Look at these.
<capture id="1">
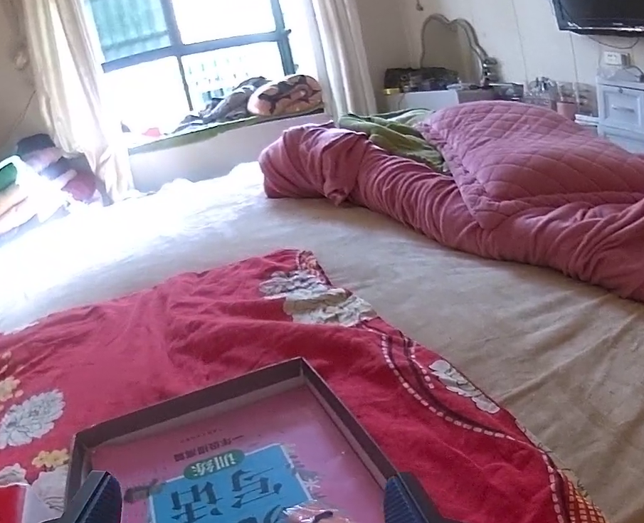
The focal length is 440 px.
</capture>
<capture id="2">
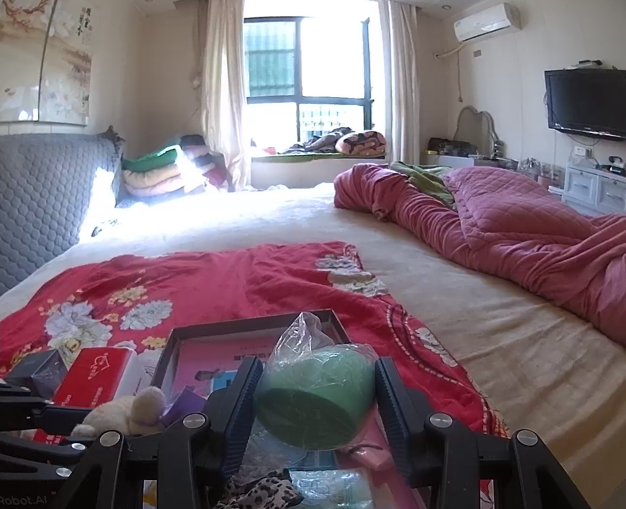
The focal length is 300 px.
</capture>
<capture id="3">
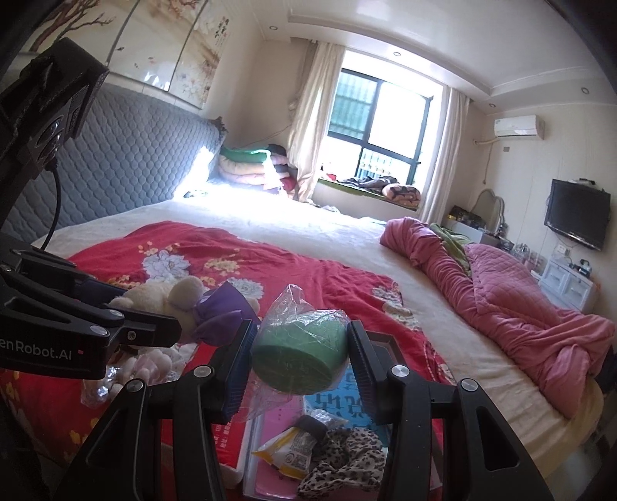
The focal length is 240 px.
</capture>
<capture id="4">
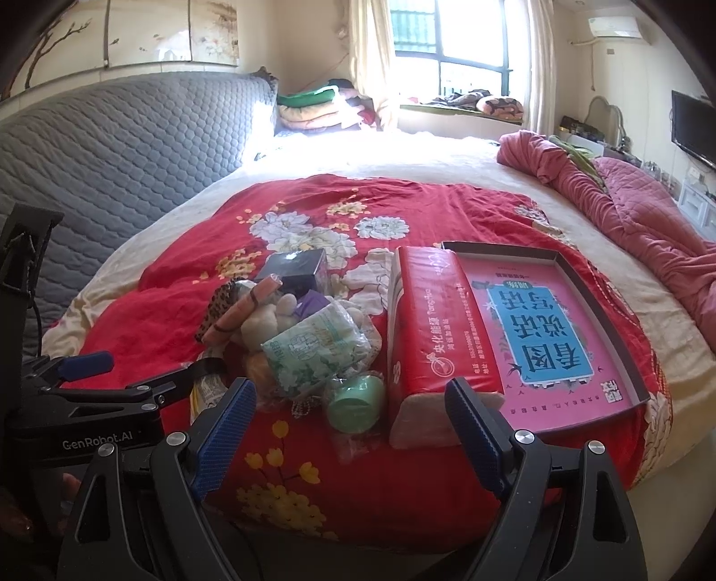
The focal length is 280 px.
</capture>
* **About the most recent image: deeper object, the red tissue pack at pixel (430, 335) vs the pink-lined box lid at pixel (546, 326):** The pink-lined box lid.
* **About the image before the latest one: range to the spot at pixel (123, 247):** 50.8 cm.
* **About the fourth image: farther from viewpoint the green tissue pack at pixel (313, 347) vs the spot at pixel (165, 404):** The green tissue pack at pixel (313, 347).
